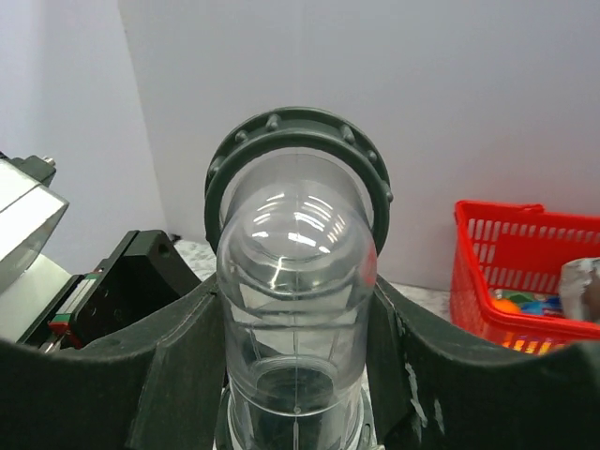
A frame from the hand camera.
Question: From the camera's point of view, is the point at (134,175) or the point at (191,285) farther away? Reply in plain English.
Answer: The point at (134,175) is deeper.

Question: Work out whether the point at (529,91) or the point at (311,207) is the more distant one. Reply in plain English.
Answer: That's the point at (529,91).

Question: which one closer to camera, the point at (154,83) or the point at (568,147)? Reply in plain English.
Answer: It's the point at (568,147).

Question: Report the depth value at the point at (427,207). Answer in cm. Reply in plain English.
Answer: The depth is 77.5 centimeters.

